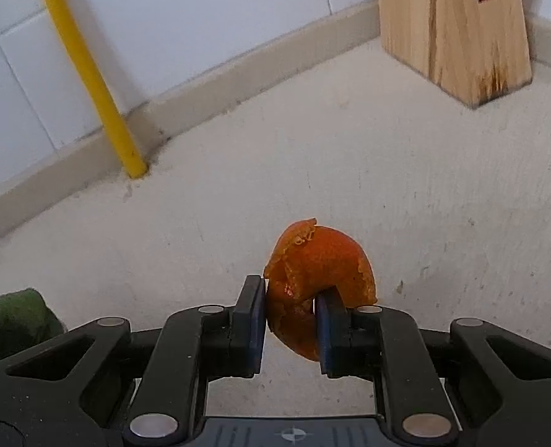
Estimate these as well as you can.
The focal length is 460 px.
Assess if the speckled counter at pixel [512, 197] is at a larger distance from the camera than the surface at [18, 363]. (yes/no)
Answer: Yes
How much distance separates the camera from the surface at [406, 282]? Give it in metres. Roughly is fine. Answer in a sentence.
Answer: The estimated depth of the surface at [406, 282] from the camera is 0.26 m.
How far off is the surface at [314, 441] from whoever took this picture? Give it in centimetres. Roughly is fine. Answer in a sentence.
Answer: Relative to the camera, the surface at [314, 441] sits at a depth of 6 cm.
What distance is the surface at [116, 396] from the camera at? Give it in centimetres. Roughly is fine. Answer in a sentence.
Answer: The distance between the lens and the surface at [116, 396] is 8 cm.
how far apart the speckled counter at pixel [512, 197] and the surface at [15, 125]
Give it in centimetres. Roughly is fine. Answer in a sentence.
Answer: The distance of the speckled counter at pixel [512, 197] from the surface at [15, 125] is about 42 cm.
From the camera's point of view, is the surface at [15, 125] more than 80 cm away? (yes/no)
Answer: No
